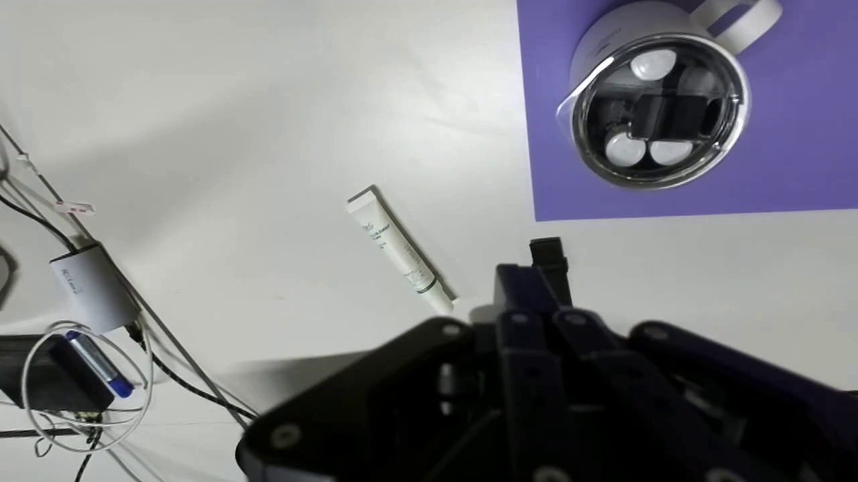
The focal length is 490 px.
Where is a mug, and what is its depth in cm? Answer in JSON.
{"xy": [631, 23], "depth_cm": 26.9}
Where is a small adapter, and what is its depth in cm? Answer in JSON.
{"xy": [93, 287], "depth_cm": 56.7}
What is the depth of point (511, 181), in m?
0.405
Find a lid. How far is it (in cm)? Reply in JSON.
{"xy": [659, 161], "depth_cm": 27.7}
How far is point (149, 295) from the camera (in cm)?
59.6
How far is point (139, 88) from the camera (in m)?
0.434
